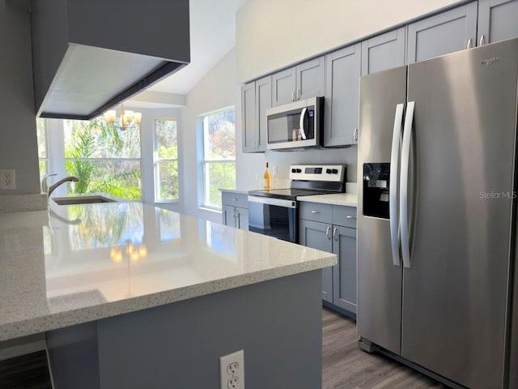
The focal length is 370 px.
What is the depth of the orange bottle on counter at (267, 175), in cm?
415.2
